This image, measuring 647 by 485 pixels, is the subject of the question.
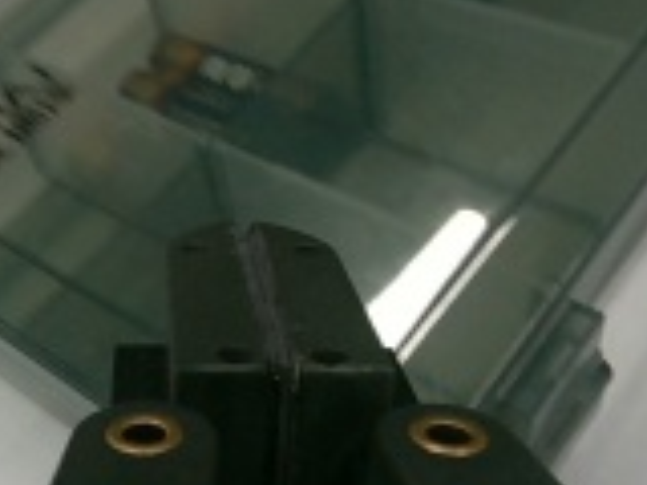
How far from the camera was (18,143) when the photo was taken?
160mm

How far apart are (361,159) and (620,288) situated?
5.9 cm

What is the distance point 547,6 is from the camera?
0.713 ft

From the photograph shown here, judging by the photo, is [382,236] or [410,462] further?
[382,236]

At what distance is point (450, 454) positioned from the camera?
7.7cm

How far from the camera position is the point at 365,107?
0.642ft

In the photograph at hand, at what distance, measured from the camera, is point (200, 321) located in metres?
0.094

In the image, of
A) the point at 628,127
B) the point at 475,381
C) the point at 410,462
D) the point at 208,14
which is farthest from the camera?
the point at 208,14

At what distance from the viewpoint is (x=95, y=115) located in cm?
16.3

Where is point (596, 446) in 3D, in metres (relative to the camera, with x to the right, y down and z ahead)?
(0.047, 0.036, 0.159)

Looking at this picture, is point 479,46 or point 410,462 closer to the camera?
point 410,462

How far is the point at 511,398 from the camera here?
124 millimetres

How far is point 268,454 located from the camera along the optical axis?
8.8 centimetres

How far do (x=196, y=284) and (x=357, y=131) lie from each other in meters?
0.102

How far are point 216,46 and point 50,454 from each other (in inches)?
4.19

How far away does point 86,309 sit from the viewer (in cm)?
13.4

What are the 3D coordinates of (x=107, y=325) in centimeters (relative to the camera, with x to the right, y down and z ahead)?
(-3.3, 1.2, 12.9)

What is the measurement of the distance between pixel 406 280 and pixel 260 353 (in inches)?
1.85

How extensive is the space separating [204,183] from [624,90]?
6.9cm

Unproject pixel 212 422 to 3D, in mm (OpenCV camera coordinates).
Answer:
(-11, 18, 85)

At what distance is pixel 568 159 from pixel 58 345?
8.2 cm

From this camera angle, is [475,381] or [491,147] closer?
[475,381]

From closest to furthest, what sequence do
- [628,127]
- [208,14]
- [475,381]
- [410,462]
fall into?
[410,462] → [475,381] → [628,127] → [208,14]
